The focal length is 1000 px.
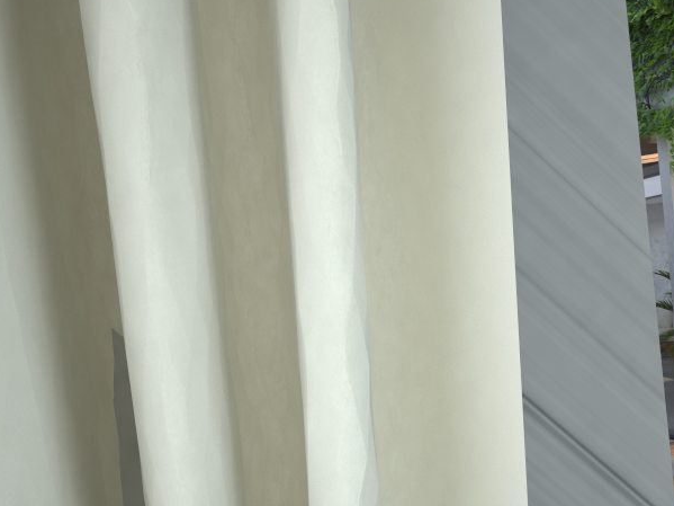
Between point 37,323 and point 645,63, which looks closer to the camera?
point 37,323

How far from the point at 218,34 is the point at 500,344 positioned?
26 cm

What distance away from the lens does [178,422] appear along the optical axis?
537 millimetres

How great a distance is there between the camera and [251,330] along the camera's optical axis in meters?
0.65

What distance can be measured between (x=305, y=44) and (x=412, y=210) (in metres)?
0.15

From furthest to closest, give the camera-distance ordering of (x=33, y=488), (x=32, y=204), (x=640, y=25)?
(x=640, y=25) → (x=32, y=204) → (x=33, y=488)

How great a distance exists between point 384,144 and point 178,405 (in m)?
0.23

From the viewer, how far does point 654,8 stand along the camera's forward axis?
23.7 feet

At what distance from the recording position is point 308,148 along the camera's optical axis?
551 millimetres

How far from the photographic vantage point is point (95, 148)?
0.68 m

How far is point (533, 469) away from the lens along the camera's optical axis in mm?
745

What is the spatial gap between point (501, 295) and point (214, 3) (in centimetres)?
26

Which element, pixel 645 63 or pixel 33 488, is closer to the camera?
pixel 33 488

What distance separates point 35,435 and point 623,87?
1.68 ft

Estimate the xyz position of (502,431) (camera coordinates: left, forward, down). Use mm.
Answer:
(-100, 597, 108)

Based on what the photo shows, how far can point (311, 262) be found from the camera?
55 centimetres

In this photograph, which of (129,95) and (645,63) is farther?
(645,63)

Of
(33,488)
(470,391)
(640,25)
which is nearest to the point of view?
(33,488)

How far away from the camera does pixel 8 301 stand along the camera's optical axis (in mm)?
525

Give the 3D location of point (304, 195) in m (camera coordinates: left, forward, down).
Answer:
(0.02, 0.56, -0.03)

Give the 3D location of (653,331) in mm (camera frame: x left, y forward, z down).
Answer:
(-250, 775, 62)

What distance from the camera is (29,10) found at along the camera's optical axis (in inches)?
25.2

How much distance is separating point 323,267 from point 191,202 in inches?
3.2
